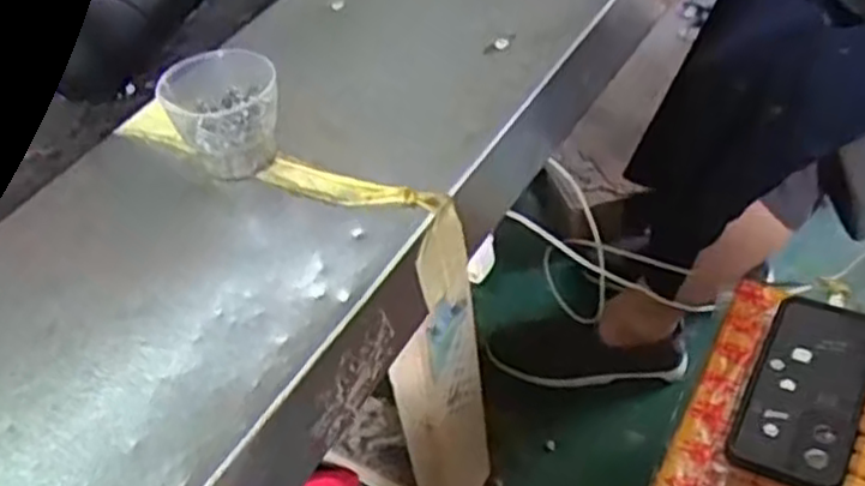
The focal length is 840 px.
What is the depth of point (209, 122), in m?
0.45
